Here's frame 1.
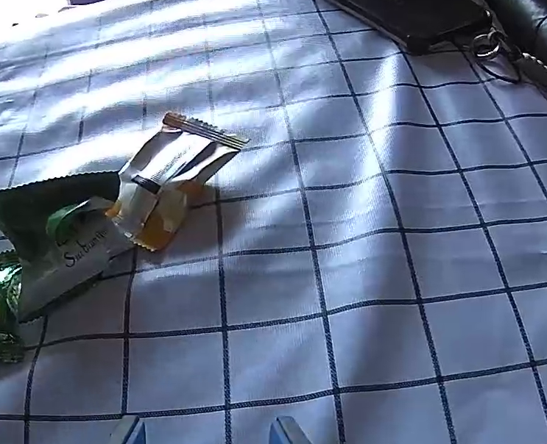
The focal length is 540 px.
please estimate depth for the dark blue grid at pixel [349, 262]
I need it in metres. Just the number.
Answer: 0.238
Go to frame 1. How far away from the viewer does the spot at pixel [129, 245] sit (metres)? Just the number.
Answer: 0.252
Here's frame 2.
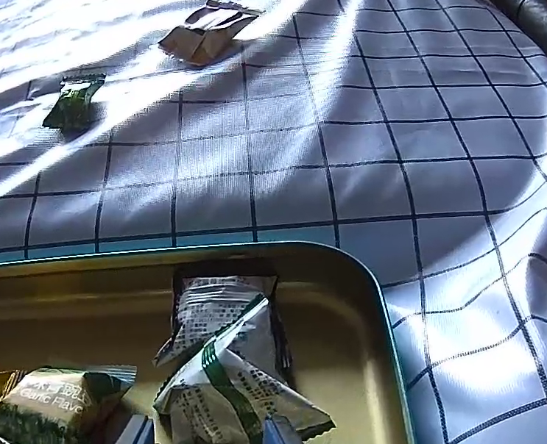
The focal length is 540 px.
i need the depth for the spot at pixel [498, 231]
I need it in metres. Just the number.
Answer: 0.266
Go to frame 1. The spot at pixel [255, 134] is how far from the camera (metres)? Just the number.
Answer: 0.300
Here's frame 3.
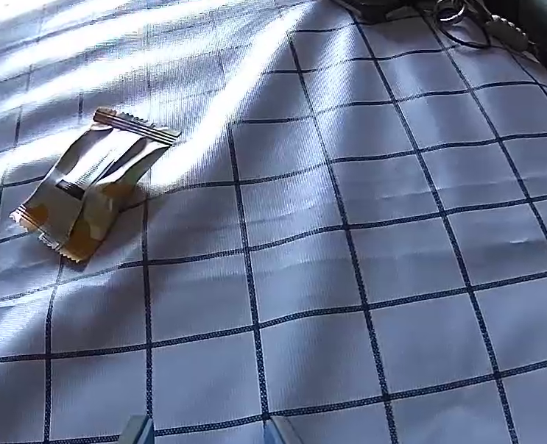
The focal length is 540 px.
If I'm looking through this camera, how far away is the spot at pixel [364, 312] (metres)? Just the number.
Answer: 0.197
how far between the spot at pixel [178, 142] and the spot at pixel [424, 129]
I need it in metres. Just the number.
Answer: 0.117
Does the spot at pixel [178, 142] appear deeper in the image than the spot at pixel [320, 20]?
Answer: No
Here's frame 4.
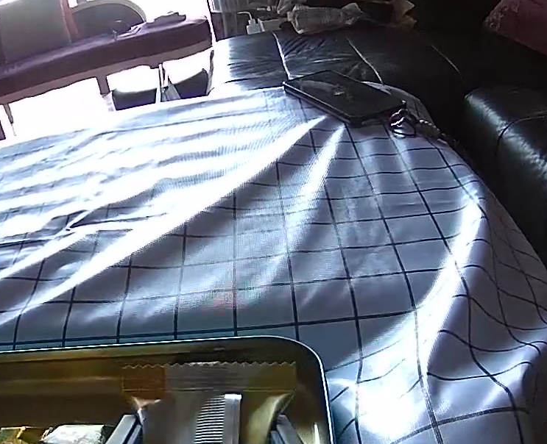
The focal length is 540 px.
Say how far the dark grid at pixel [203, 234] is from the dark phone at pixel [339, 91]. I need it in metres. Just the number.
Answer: 0.306
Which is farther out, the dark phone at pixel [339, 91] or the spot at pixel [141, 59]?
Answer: spot at pixel [141, 59]
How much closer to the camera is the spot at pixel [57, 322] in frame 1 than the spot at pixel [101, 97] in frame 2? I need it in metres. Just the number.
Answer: 0.137
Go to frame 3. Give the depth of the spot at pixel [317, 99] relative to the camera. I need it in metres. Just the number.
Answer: 0.270
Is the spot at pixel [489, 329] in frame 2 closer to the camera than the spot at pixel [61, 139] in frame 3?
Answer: Yes
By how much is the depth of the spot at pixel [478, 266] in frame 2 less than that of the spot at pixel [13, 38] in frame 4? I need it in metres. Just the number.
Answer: 2.530
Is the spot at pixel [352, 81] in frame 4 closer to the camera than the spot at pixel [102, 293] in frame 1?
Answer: No
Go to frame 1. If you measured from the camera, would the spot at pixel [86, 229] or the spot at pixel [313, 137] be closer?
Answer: spot at pixel [86, 229]
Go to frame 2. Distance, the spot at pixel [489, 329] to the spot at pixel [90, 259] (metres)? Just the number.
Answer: 0.186
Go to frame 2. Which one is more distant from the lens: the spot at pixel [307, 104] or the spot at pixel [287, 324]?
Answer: spot at pixel [307, 104]
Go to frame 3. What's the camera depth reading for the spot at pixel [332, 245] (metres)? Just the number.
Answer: 0.215
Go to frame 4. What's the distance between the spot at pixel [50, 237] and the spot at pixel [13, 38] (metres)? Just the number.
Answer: 2.834
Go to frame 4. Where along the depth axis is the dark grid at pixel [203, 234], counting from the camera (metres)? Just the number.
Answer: 0.447
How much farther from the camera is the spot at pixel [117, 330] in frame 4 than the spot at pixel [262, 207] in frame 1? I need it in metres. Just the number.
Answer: 0.100
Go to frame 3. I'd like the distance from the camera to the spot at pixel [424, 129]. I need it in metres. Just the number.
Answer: 0.249
